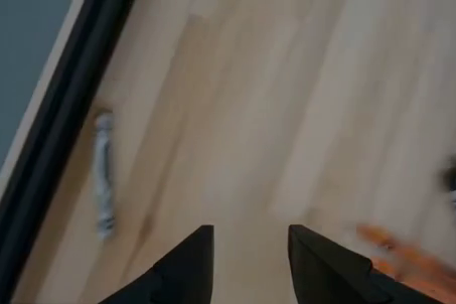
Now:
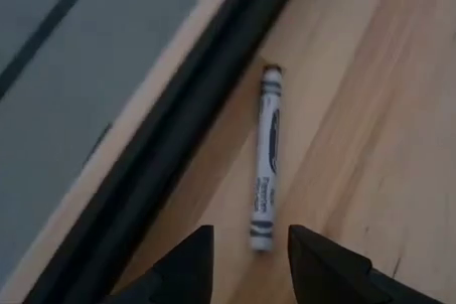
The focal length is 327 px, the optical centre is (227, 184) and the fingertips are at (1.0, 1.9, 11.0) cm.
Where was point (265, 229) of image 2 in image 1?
[107, 223]
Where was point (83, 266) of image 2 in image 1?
out of view
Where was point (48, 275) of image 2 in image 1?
out of view
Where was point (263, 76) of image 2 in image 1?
[95, 119]
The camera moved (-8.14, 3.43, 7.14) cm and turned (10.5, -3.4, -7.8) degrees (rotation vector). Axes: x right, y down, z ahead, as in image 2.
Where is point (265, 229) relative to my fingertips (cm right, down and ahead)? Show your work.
Same point in image 1: (107, 223)
Lens distortion: small
Corrected for the turn = (107, 223) rotated by (-10.5, 3.4, 7.8) degrees = (117, 268)
Shift in x = 117 - 265 = -148 px
Pixels from centre = 117 - 227 = -110 px
Depth = (focal length · move right - pixels from centre · move ahead) / shift = (327 · (-8.14) - (-110) · 7.14) / (-148) = (-2661.78 - (-785.4)) / (-148) = -1876.38 / (-148) = 12.7 cm
Right of the camera = (x - centre x) · depth / focal length = (265 - 227) · 12.7 / 327 = 1.5 cm
Down from the camera = (y - centre y) · depth / focal length = (229 - 184) · 12.7 / 327 = 1.7 cm
From the fingertips = (right, down, depth) - fingertips = (1.5, 1.7, 12.7) - (1.0, 1.9, 11.0) = (0.5, -0.2, 1.7) cm
If I closed now, would that point be between the fingertips? no
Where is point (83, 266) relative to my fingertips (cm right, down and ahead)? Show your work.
Same point in image 1: out of view, so can't triangulate
Depth by eye ≈ 11.2 cm
Right of the camera = (x - centre x) · depth / focal length = (83 - 227) · 11.2 / 327 = -4.9 cm
Down from the camera = (y - centre y) · depth / focal length = (266 - 184) · 11.2 / 327 = 2.8 cm
From the fingertips = (right, down, depth) - fingertips = (-4.9, 2.8, 11.2) - (1.0, 1.9, 11.0) = (-5.9, 0.9, 0.2) cm
If I closed now, would that point be between the fingertips? no
